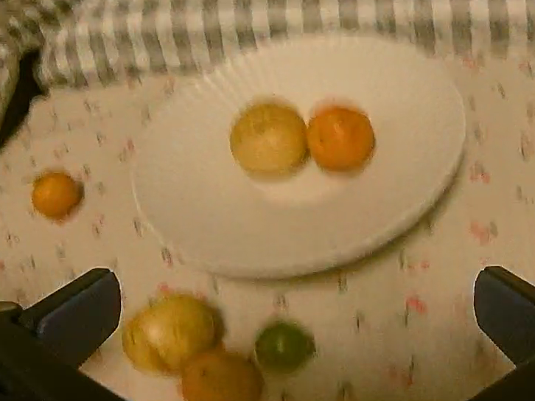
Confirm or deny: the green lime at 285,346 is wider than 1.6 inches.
no
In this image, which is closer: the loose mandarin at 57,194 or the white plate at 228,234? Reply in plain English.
Comparing how far the loose mandarin at 57,194 and the white plate at 228,234 are from the camera, the nearer is the white plate.
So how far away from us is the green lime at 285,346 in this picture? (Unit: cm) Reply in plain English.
Along the camera's viewing axis, the green lime at 285,346 is 22.3 centimetres out.
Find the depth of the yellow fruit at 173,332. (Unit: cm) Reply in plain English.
In camera coordinates, the yellow fruit at 173,332 has a depth of 22.2 centimetres.
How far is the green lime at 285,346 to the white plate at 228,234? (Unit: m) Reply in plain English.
The Euclidean distance from the green lime at 285,346 to the white plate at 228,234 measures 0.066 metres.
